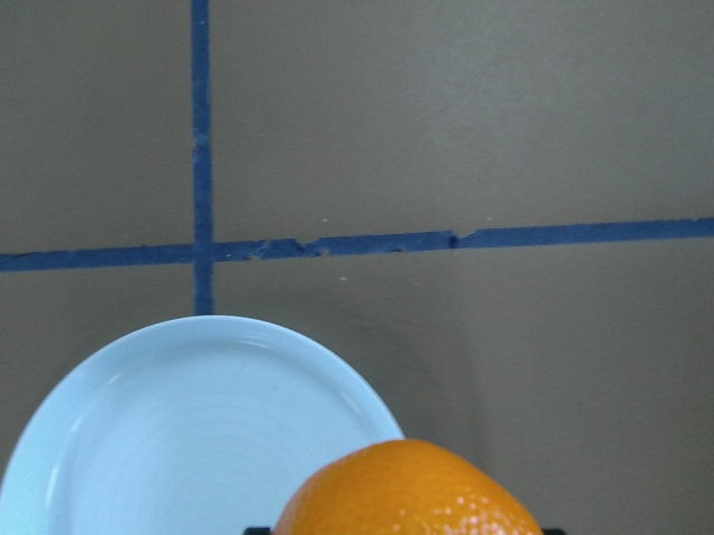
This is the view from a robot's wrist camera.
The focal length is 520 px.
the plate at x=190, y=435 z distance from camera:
245 millimeters
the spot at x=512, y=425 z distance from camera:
250 millimeters
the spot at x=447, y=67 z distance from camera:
274 millimeters
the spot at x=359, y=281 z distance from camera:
259 millimeters
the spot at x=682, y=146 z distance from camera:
269 millimeters
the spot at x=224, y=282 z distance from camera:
260 millimeters
